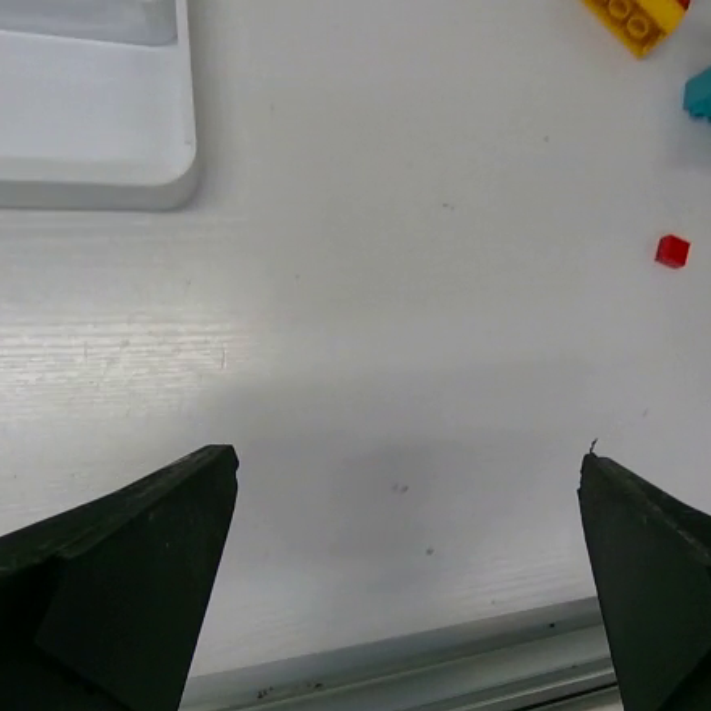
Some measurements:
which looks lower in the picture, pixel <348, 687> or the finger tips Pixel <348, 687>.
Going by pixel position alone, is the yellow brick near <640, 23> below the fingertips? No.
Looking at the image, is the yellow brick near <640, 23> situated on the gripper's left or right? Right.
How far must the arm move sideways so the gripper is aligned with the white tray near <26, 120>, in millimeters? 182 mm to the left.
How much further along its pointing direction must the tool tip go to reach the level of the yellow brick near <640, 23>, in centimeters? 32.8 cm.
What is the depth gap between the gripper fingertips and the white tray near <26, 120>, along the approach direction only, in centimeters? 19.9 cm.
